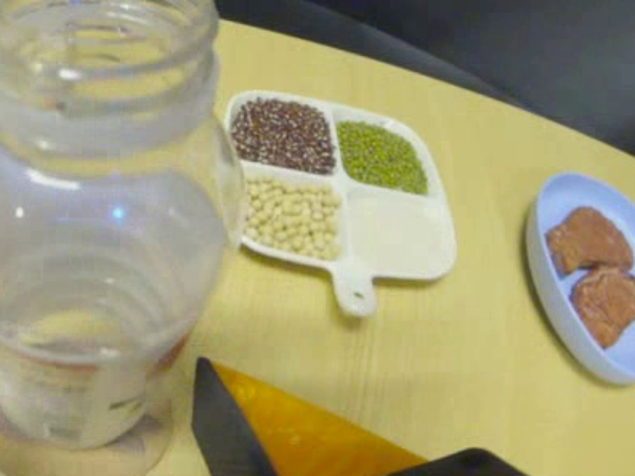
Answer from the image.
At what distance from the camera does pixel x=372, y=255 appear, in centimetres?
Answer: 28.8 centimetres
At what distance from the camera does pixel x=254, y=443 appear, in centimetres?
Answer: 11.3 centimetres
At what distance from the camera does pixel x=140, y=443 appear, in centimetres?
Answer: 20.3 centimetres
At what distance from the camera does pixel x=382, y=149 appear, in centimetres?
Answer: 34.1 centimetres
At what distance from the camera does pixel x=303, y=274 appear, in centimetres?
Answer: 28.3 centimetres
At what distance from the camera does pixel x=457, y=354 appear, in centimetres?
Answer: 28.7 centimetres
